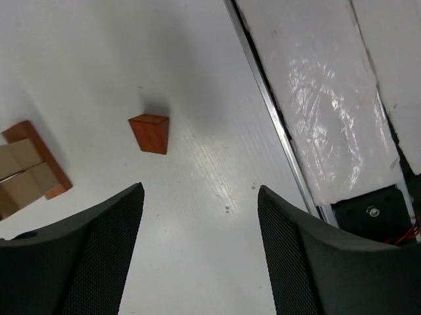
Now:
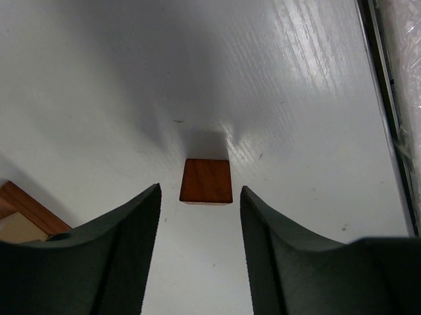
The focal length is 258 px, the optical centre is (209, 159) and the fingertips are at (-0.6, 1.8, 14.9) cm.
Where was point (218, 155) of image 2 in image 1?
[162, 113]
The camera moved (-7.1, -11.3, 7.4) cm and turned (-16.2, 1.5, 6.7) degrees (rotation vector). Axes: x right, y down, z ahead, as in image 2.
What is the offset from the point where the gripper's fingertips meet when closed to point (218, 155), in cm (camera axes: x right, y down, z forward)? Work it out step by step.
Match in image 1: (162, 113)
Lens distortion: small
With the camera's turn undone = (162, 113) rotated by (16.2, -1.5, -6.7) degrees = (140, 38)
Disparity in y = 38 - 155 = -117 px
Pixels from centre = 38 - 159 = -121 px
Depth = (focal length · move down - pixels from centre · move ahead) / disparity = (258 · (-11.3) - (-121) · 7.4) / (-117) = (-2915.4 - (-895.4)) / (-117) = -2020 / (-117) = 17.3 cm
Right of the camera = (x - centre x) · depth / focal length = (218 - 209) · 17.3 / 258 = 0.6 cm
Down from the camera = (y - centre y) · depth / focal length = (155 - 159) · 17.3 / 258 = -0.3 cm
From the fingertips = (right, down, depth) - fingertips = (0.6, -0.3, 17.3) - (-0.6, 1.8, 14.9) = (1.2, -2.1, 2.4) cm
Between the fingers? no
